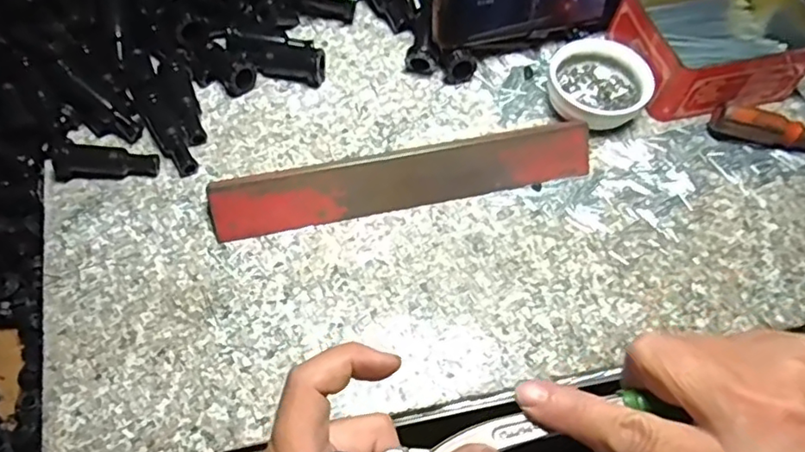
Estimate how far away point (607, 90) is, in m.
0.423
